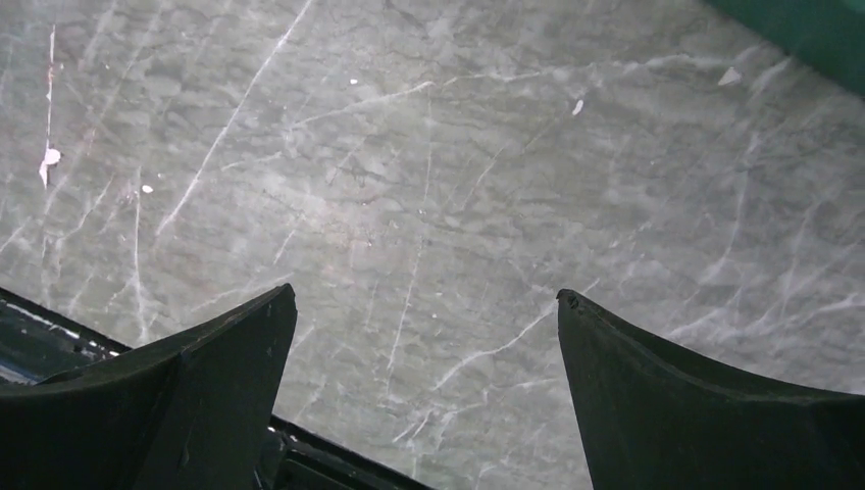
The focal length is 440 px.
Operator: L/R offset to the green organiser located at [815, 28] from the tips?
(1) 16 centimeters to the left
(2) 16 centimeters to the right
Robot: 2
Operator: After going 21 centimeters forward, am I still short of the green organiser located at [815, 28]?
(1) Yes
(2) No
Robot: 2
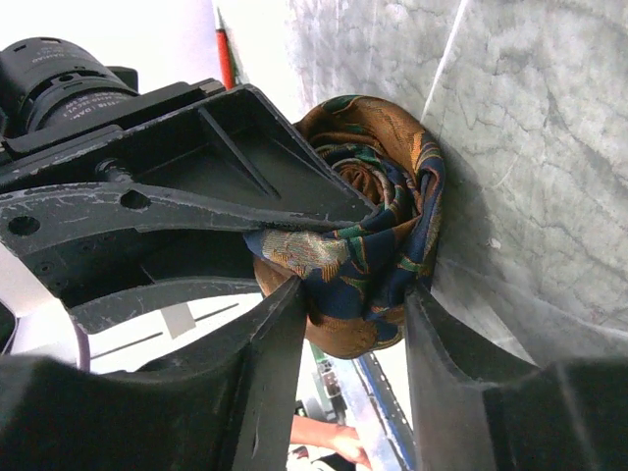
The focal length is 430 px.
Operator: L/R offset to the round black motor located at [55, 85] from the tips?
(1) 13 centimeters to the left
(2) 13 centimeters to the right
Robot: 1
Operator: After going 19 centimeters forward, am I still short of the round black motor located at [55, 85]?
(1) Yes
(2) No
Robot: 2
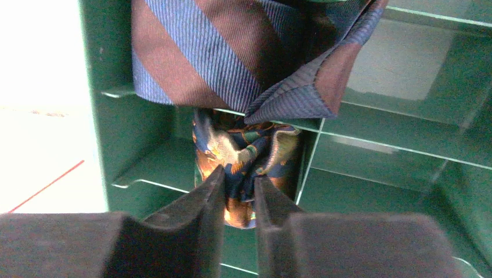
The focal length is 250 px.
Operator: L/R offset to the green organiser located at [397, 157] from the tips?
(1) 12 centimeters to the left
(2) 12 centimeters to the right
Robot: 2
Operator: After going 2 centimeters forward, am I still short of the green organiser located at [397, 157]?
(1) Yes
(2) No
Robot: 1
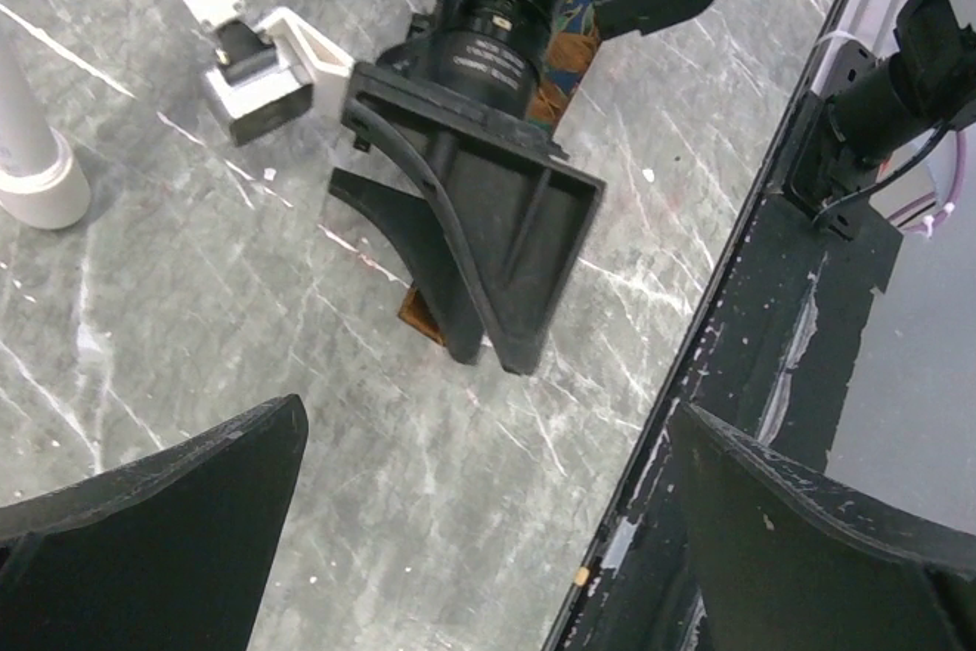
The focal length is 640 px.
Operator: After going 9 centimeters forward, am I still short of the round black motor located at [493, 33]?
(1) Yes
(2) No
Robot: 1
